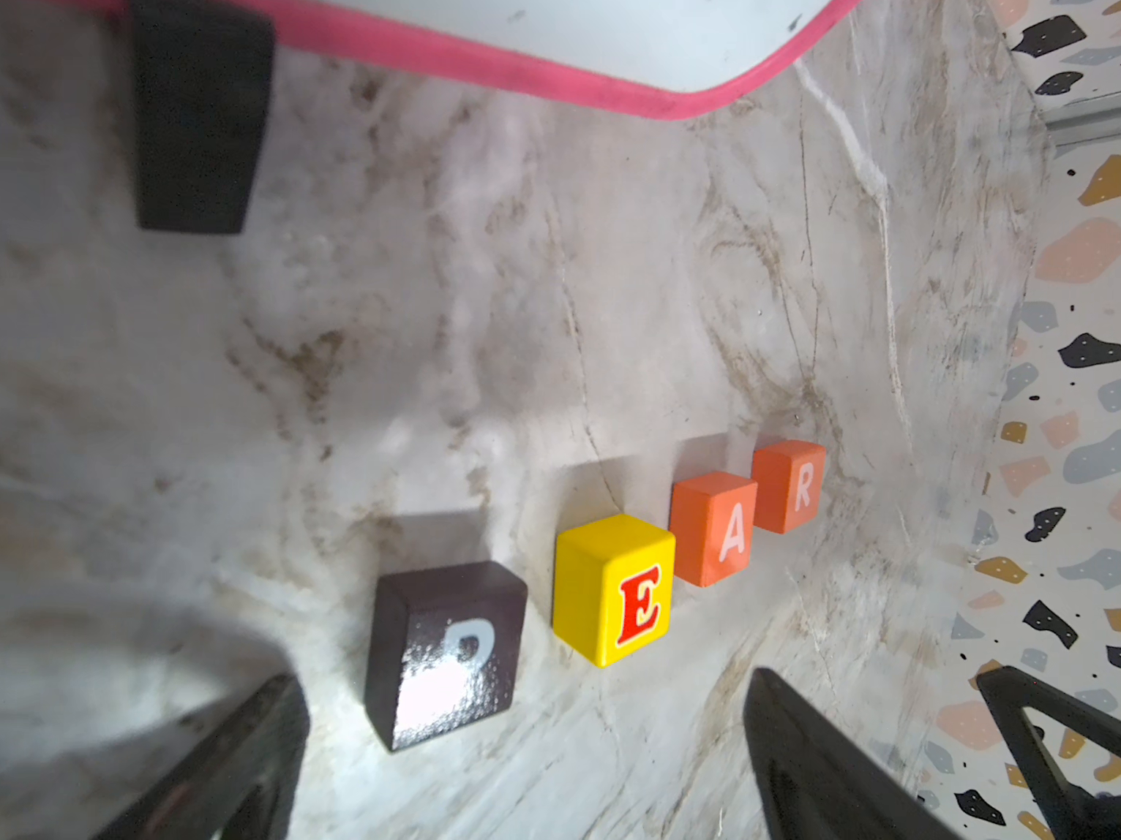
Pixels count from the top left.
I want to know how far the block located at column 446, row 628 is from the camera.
98mm.
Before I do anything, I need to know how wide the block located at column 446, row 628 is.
32mm.
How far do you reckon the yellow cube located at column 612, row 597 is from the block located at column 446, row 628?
45mm.
